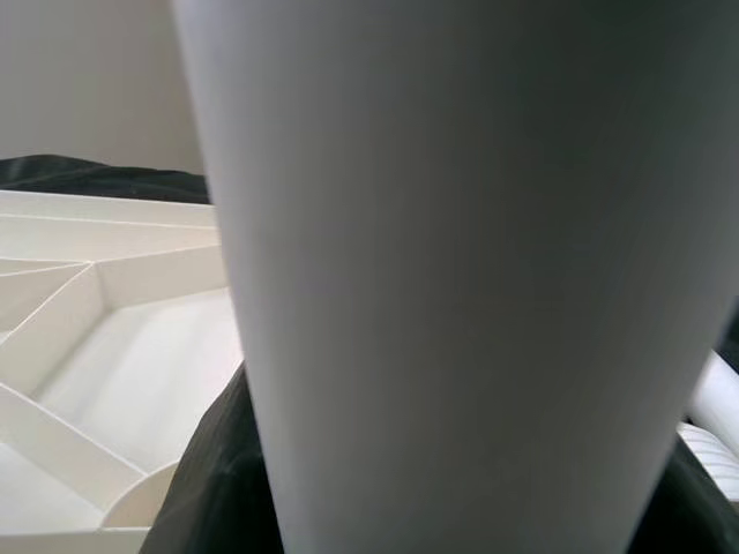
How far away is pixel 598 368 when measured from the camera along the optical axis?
50 mm

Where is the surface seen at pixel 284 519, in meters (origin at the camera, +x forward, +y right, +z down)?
(0.065, -0.012, 0.035)

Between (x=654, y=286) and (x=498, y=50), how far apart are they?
29mm

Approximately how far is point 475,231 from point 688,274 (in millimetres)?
25

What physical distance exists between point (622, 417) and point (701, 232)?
0.076 ft

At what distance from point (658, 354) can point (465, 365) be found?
2.3 centimetres

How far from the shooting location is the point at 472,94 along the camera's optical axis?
4.0 cm

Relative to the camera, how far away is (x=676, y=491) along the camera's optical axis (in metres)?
0.063

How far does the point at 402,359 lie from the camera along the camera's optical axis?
50 mm

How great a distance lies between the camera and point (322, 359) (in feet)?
0.173

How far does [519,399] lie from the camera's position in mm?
51

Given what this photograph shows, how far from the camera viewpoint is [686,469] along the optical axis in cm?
6.5

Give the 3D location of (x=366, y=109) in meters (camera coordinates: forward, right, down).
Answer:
(0.041, 0.000, -0.014)

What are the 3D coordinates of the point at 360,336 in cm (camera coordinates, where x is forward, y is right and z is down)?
(5.0, -0.1, 0.7)

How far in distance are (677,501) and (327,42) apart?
7.2 cm

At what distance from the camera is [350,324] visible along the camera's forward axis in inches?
1.96

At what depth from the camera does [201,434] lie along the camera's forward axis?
0.221 ft
